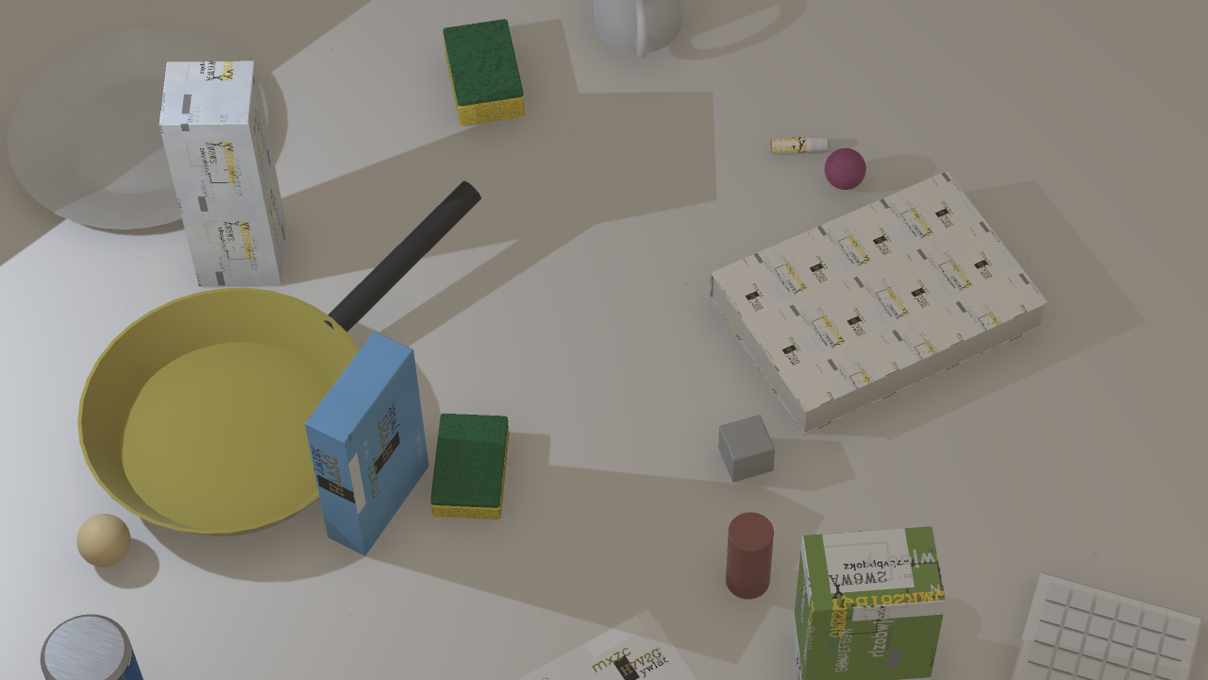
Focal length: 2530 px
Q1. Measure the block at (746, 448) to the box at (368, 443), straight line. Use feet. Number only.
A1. 1.0

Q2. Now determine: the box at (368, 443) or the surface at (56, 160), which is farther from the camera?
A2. surface at (56, 160)

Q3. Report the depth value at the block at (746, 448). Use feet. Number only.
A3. 6.7

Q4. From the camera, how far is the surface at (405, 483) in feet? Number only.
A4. 6.7

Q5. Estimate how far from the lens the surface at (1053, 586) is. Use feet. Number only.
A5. 6.5

